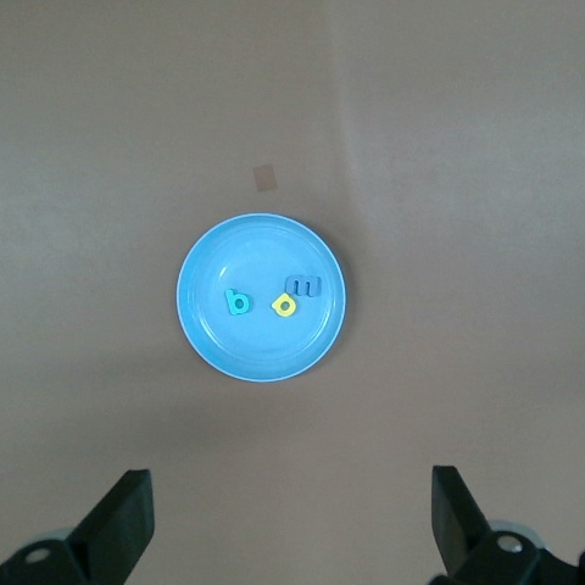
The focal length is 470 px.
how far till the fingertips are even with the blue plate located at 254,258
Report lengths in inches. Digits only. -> 16.2
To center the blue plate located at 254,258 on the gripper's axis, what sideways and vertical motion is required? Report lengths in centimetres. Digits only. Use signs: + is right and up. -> [-7.5, 7.3]
